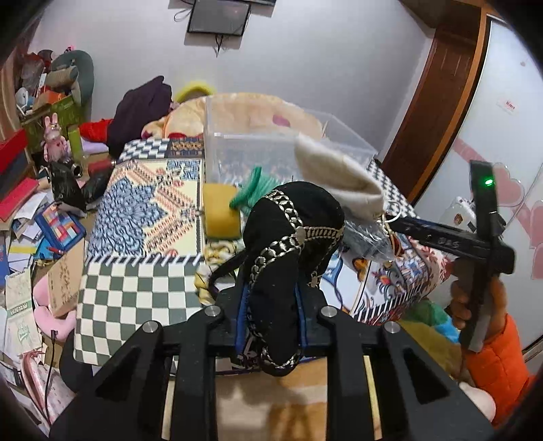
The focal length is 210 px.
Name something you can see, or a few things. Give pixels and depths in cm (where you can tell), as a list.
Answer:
- bed (142, 210): 20.6 cm
- white fluffy pouch (343, 176): 20.3 cm
- orange sleeve (489, 339)
- clear plastic box (271, 152)
- yellow sponge (221, 210): 17.9 cm

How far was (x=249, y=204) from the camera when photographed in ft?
0.591

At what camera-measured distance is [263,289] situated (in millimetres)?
85

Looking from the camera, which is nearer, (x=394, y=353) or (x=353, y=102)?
(x=394, y=353)

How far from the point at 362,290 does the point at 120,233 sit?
0.264 m

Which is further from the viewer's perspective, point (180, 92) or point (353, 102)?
point (353, 102)

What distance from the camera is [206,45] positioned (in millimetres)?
1054

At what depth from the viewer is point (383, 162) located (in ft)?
7.411

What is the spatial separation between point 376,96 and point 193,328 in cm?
234.8

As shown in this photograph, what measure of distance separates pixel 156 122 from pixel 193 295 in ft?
2.422

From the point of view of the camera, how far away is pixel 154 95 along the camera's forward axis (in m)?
0.691

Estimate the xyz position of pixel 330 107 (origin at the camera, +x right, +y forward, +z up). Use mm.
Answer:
(540, 1697, 1038)

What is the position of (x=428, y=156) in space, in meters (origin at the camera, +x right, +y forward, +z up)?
(1.573, 1.596, 0.629)

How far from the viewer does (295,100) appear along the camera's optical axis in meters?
1.576

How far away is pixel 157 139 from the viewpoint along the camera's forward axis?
318 millimetres

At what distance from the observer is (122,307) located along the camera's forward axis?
0.131 meters

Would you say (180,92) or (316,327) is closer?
(316,327)

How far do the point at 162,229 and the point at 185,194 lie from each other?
2.35 inches
